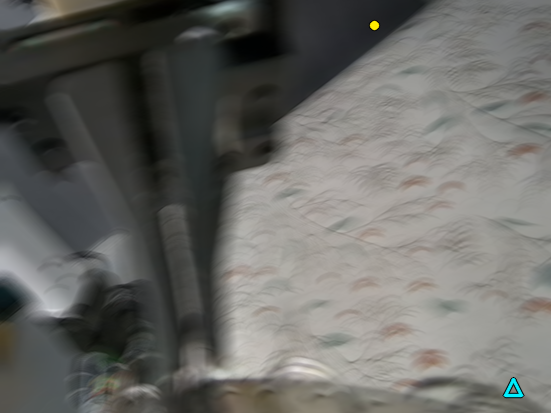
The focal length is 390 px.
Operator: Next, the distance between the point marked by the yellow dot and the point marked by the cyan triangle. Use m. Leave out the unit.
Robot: 0.631
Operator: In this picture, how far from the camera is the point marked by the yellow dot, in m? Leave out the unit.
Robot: 0.783
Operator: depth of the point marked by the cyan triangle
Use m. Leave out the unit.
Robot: 0.349
